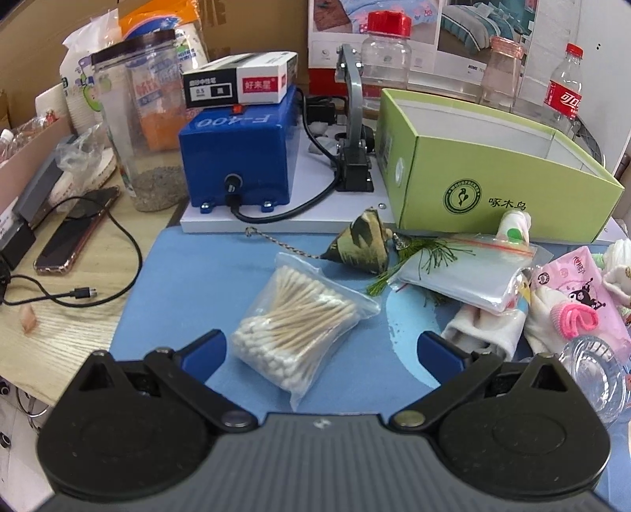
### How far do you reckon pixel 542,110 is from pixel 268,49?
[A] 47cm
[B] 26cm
[A]

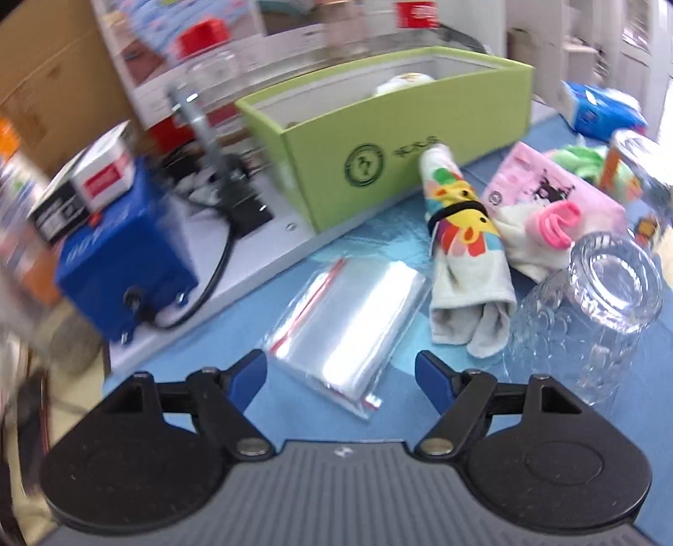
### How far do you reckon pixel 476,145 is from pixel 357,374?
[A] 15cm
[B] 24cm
[B]

